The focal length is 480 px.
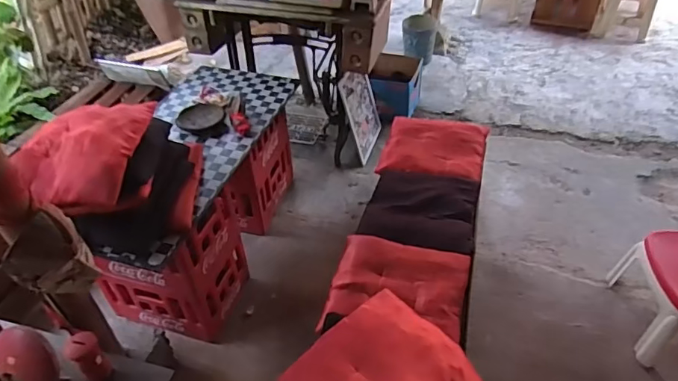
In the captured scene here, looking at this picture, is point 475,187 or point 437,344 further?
point 475,187

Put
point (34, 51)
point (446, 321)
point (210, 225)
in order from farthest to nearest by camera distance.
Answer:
point (34, 51), point (210, 225), point (446, 321)

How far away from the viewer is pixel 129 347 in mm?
1345

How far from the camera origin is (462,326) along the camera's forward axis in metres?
1.196

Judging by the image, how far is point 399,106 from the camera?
2.196 meters

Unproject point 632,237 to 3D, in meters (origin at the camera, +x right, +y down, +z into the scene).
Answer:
(1.073, 0.173, 1.746)

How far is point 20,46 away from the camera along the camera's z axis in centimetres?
216.0

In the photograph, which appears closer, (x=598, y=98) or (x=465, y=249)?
(x=465, y=249)

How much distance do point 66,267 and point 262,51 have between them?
1.942 m

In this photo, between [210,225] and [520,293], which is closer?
[210,225]

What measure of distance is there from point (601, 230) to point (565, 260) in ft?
0.753

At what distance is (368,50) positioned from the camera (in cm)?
173.7

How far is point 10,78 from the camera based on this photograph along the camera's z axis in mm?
1917

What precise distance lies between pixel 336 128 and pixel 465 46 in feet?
3.284

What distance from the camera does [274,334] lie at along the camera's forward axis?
1578 mm

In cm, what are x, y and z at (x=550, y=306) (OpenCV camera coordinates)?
(69.5, 38.1, 156.8)

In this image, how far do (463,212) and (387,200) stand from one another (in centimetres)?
23.1

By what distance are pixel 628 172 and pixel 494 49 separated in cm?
98.5

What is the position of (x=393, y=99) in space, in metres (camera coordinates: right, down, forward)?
(0.248, -0.416, 2.190)

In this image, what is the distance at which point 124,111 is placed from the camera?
3.913 ft

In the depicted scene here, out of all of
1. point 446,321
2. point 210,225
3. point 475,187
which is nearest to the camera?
point 446,321

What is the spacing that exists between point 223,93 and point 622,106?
1.802 meters

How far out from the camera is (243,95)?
163.6 centimetres
